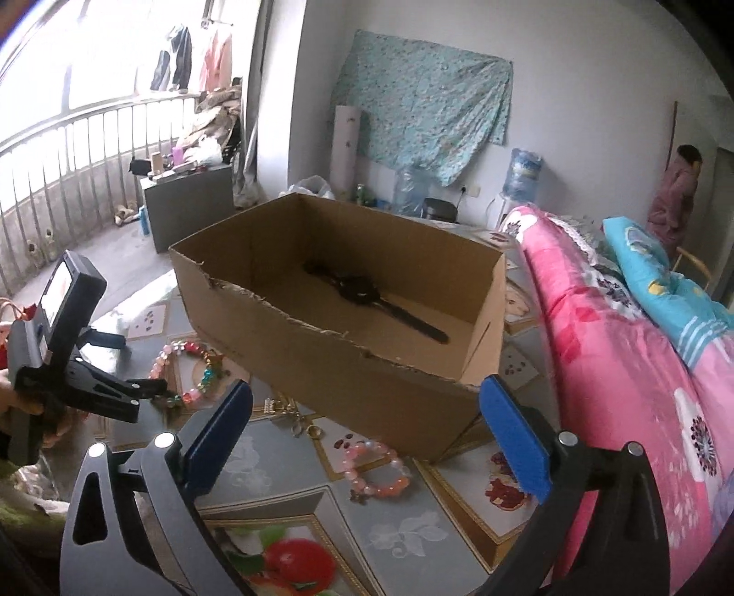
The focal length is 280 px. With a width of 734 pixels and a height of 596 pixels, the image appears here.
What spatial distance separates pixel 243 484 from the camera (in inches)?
7.19

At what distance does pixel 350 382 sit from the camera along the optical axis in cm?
19.2

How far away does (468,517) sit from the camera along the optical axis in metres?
0.176

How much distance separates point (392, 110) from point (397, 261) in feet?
6.687

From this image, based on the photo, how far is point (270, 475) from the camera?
0.195m

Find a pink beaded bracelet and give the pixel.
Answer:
[379,470]

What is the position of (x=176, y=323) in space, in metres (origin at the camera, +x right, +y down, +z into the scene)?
(-0.257, 0.029, 0.321)

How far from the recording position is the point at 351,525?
16.9 cm

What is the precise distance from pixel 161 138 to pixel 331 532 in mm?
2904

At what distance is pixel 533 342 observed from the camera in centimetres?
35.0

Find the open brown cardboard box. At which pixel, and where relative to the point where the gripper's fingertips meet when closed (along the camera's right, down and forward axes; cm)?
(321,358), offset (-3.1, 0.2, 6.1)

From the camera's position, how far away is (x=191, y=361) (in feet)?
0.885

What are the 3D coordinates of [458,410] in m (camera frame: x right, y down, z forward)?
(0.059, 0.068, 0.163)

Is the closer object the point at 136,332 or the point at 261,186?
the point at 136,332

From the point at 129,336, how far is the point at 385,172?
2.195 m

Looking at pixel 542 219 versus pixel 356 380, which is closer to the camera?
pixel 356 380

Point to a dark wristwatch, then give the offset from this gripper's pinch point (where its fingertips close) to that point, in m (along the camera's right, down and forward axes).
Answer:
(367, 294), offset (0.002, -0.048, 0.257)

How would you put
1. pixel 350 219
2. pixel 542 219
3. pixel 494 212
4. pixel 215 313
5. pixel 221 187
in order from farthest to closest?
1. pixel 494 212
2. pixel 221 187
3. pixel 542 219
4. pixel 350 219
5. pixel 215 313

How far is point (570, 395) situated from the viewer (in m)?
0.305

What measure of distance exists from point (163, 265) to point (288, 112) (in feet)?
4.040
